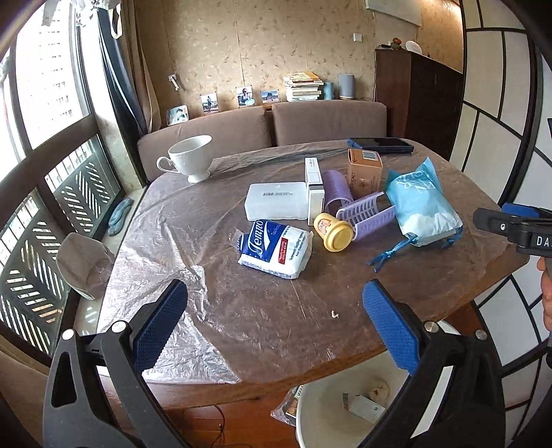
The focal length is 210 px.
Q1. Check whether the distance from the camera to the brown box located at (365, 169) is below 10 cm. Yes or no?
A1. No.

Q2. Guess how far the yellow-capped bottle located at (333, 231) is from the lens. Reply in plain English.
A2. Roughly 20.9 cm.

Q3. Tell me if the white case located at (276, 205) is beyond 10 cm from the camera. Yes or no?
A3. Yes.

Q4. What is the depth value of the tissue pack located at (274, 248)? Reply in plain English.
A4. Estimated at 20.7 cm.

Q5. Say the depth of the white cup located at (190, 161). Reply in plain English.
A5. Roughly 33.1 cm from the viewpoint.

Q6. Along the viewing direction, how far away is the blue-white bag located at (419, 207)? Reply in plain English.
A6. 20.5 cm.

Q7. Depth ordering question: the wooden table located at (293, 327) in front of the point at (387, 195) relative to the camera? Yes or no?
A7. Yes.

